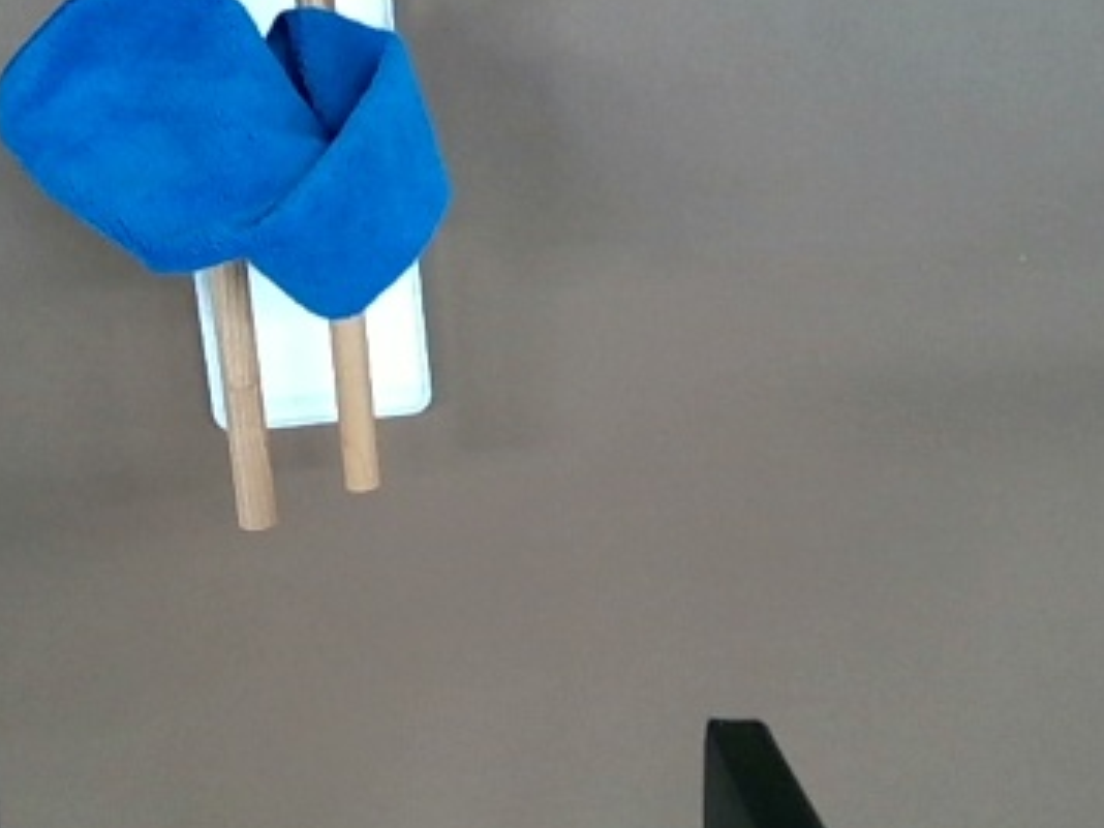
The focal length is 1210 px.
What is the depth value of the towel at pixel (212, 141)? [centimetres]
39.1 cm
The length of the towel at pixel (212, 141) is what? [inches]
6.3 in
